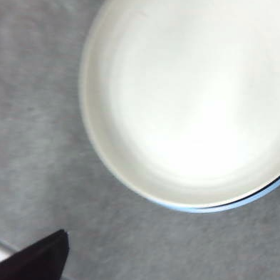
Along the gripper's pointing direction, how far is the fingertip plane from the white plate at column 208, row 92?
Looking down the gripper's axis, the fingertips are behind the white plate at column 208, row 92 by 17.0 centimetres.
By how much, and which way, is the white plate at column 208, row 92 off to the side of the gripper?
The left-right offset of the white plate at column 208, row 92 with respect to the end effector is 1.9 centimetres to the right.
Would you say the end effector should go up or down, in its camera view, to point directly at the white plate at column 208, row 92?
From the wrist cam's viewpoint, getting the tool on the white plate at column 208, row 92 means going up.
